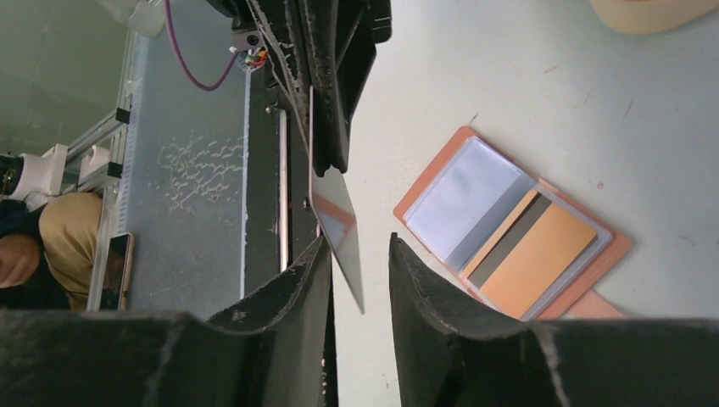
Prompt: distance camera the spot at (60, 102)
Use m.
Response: 1.381 m

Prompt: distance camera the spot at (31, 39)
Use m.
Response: 1.183 m

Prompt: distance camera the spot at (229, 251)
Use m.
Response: 0.473 m

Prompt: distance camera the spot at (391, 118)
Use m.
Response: 0.378 m

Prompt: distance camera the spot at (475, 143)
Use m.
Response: 0.310 m

